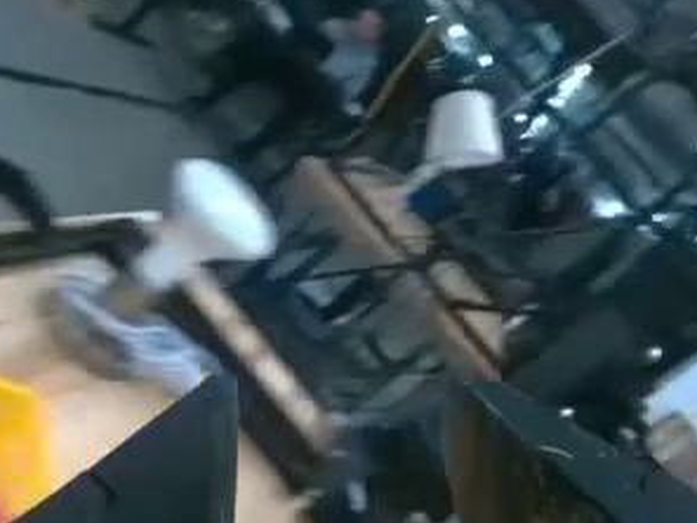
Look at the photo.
| pixel <41, 3> depth from viewpoint | 13.1 feet |
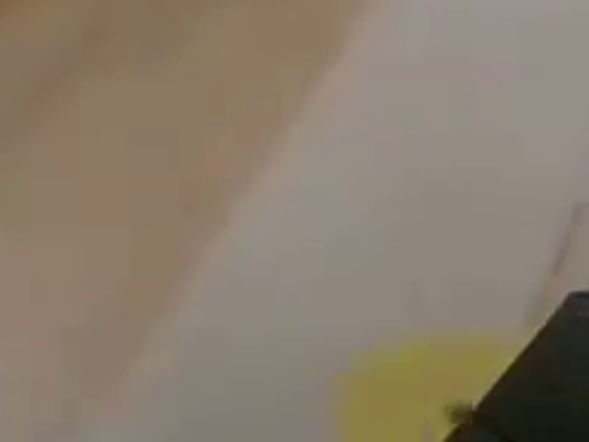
| pixel <296, 99> depth from viewpoint | 0.5 feet |
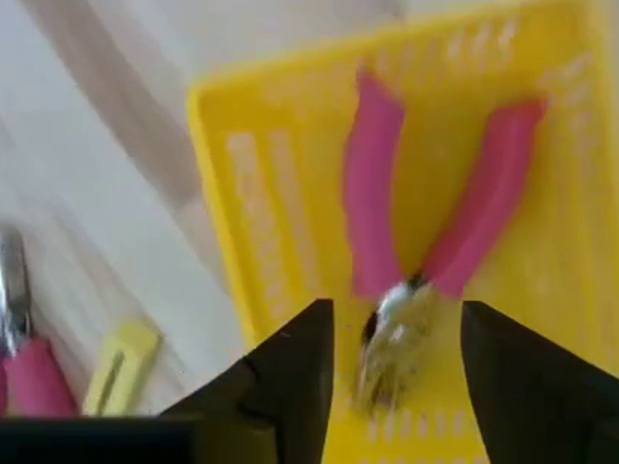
| pixel <30, 397> depth from viewpoint | 0.9 feet |
